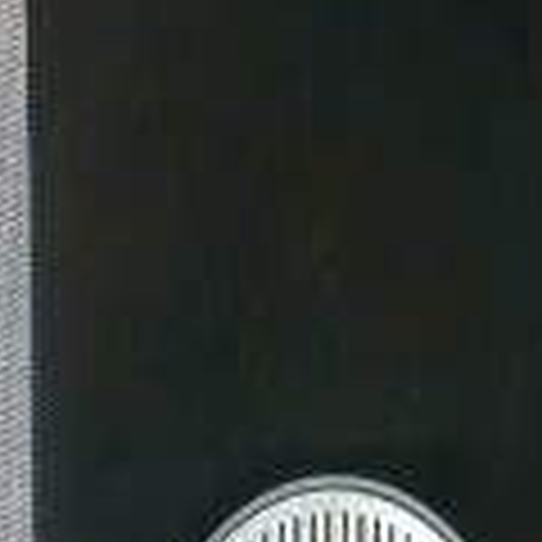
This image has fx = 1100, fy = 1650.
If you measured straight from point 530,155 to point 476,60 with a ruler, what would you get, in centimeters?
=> 3.3 cm
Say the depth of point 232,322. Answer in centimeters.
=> 42.3 cm
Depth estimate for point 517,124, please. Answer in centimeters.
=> 43.2 cm
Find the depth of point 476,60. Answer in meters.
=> 0.432 m
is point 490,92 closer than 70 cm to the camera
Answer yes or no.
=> yes
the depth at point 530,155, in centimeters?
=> 43.1 cm
